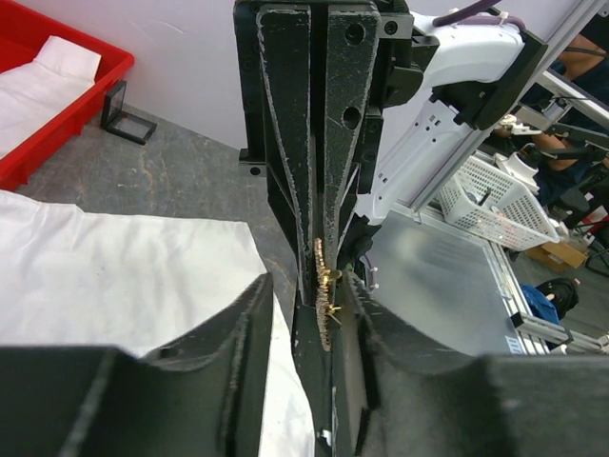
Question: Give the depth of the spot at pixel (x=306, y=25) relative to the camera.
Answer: About 14.9 cm from the camera.

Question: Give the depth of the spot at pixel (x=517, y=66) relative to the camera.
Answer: About 42.3 cm from the camera.

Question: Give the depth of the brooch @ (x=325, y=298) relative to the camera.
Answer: About 14.5 cm from the camera.

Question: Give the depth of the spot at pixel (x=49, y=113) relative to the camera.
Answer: About 63.0 cm from the camera.

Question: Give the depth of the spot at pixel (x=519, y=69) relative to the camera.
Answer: About 42.4 cm from the camera.

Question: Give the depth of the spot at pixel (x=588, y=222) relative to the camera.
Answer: About 337.3 cm from the camera.

